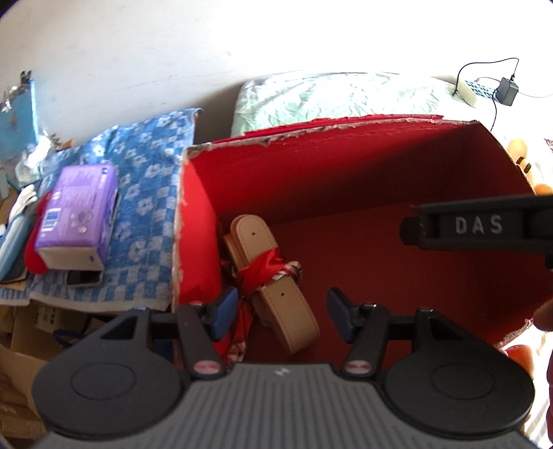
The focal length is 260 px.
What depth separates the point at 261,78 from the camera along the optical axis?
1.763 feet

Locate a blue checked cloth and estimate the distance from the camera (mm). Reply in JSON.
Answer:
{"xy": [145, 193], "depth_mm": 404}

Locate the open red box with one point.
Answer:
(345, 165)

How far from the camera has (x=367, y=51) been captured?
476 millimetres

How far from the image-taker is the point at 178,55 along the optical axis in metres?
0.455

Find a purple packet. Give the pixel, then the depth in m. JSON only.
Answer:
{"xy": [76, 214], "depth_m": 0.283}

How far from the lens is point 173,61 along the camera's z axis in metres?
0.465

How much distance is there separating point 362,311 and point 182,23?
0.615m

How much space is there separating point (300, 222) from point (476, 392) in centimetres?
22.4

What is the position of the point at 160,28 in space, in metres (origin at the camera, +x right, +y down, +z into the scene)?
(-0.275, -0.445, 0.385)

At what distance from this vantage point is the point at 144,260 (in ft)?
1.113

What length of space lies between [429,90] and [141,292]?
2.455ft

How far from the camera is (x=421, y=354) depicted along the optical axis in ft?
0.199

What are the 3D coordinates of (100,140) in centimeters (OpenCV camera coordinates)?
(-45.5, -22.3, 48.6)

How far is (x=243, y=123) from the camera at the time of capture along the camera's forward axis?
17.85 inches

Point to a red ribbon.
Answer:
(266,269)

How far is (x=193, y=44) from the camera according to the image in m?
0.438

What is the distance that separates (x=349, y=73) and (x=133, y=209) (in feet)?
1.844

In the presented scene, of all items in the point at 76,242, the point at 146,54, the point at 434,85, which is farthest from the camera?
the point at 434,85

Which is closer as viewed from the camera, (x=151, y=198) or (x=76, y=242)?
(x=76, y=242)

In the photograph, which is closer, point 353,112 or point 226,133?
point 353,112
